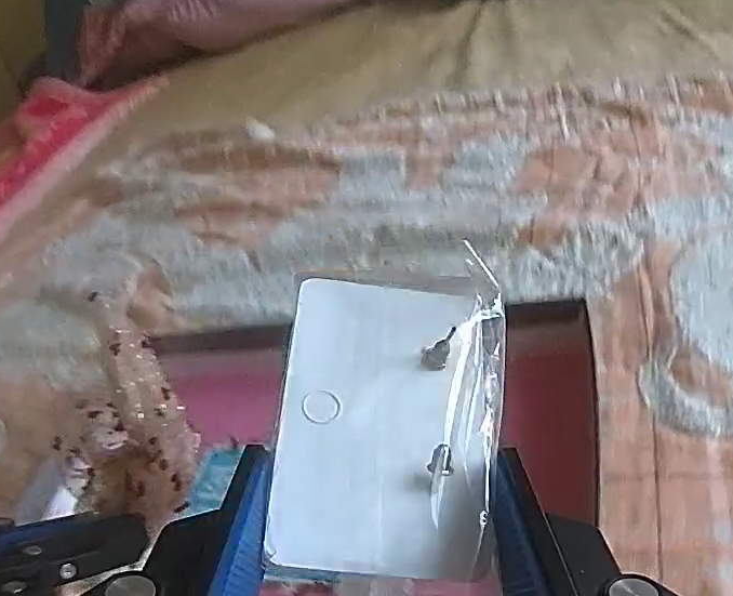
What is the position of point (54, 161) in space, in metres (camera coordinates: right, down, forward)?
(-0.512, -0.223, 0.990)

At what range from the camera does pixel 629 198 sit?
18.29 inches

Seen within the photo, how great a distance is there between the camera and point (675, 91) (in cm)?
56.5

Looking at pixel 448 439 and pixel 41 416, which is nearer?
pixel 448 439

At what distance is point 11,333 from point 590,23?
808 millimetres

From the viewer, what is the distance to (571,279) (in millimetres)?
413

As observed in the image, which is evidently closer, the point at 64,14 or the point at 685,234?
the point at 685,234

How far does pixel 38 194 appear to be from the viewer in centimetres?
92.0

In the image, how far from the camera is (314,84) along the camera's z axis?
91.3cm

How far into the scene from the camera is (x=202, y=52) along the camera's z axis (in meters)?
1.319

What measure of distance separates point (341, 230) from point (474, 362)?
424 mm

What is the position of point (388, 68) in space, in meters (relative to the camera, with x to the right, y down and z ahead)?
(0.030, -0.315, 0.876)

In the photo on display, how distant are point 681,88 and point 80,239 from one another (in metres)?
0.654

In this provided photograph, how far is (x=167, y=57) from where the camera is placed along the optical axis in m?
1.321

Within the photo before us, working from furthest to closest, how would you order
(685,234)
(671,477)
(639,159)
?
(639,159), (685,234), (671,477)

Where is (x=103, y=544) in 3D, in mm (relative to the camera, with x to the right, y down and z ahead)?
(-88, 82, 199)

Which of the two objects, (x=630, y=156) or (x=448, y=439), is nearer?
(x=448, y=439)

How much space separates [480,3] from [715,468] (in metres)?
0.962

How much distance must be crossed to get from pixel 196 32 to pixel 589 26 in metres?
0.815

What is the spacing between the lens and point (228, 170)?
27.68 inches

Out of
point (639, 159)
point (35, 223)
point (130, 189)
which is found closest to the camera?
point (639, 159)

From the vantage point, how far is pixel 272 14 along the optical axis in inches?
48.84

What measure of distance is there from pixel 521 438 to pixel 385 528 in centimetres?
22.3
